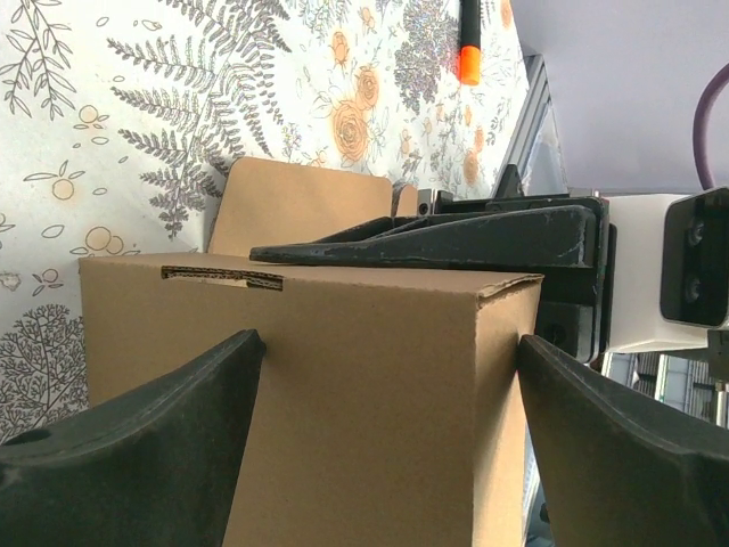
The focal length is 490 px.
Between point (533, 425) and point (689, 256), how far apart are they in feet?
0.259

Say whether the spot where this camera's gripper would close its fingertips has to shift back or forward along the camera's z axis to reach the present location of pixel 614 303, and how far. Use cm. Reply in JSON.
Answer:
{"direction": "forward", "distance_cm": 2.7}

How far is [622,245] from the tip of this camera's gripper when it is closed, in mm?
97

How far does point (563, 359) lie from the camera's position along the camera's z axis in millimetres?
115

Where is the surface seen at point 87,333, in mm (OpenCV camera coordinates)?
(-118, 26, 217)

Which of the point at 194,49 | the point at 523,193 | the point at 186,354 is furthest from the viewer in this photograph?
the point at 523,193

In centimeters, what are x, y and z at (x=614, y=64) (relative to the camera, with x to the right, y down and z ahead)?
(36.4, -30.4, 68.6)

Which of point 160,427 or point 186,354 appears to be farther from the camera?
point 186,354

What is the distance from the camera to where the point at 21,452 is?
0.065 m

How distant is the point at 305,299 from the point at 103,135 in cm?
14.4

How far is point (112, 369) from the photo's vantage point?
206 mm

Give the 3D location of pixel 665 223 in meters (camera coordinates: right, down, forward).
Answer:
(0.106, -0.017, 0.165)

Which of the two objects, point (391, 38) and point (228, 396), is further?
point (391, 38)

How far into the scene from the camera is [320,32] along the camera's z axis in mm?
326

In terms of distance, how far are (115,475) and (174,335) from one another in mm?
106

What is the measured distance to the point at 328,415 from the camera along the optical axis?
13.4 centimetres

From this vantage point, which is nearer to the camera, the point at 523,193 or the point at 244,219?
the point at 244,219

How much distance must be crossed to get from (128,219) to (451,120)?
352 millimetres

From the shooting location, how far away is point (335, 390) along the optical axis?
13.3cm

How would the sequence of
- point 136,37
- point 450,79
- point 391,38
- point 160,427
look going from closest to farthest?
point 160,427 < point 136,37 < point 391,38 < point 450,79

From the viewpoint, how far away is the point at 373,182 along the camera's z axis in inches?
14.52

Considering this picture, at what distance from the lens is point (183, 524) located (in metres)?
0.097

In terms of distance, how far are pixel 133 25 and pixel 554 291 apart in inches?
8.48

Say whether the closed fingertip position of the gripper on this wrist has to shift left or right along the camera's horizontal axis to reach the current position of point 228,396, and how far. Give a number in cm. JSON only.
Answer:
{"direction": "left", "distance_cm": 4.1}

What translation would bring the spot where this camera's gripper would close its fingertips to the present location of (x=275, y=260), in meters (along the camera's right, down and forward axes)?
(-0.042, -0.025, 0.039)

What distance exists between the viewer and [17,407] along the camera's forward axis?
0.658 ft

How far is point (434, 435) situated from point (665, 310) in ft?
0.337
